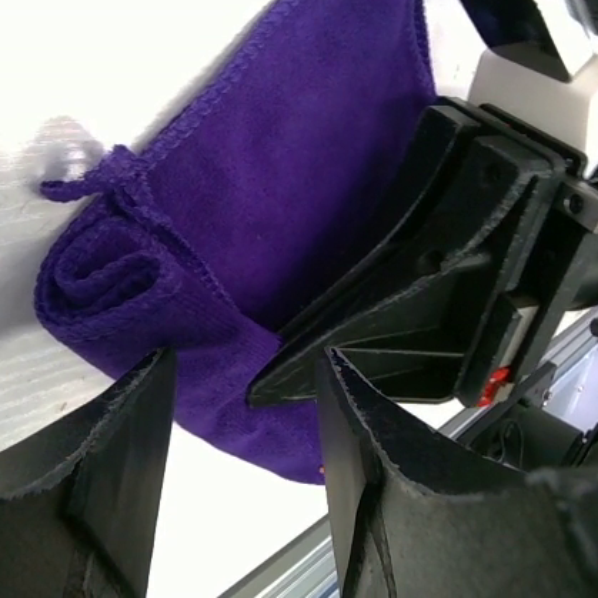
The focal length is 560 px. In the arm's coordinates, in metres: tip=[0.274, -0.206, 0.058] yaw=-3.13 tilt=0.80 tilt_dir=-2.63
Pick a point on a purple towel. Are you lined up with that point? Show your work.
Purple towel: pixel (213, 233)
Going straight down, the gripper lands at: (193, 313)
Error right in the picture ≈ 0.023 m
Error up in the picture ≈ 0.012 m
Picture right, in the arm's axes = (cos(yaw), sin(yaw)) = (cos(-3.13), sin(-3.13)) = (-1.000, -0.012)
Picture up, in the arm's axes = (-sin(yaw), cos(yaw)) = (0.012, -1.000)
Move = error right * picture right + error up * picture up = 0.023 * (-1.000, -0.012) + 0.012 * (0.012, -1.000) = (-0.023, -0.012) m
New position = tip + move = (0.274, -0.206) + (-0.023, -0.012) = (0.251, -0.218) m
Distance to move = sqrt((-0.023)^2 + (-0.012)^2) = 0.026 m
Lined up (within 0.02 m)? 0.026 >= 0.02, so no
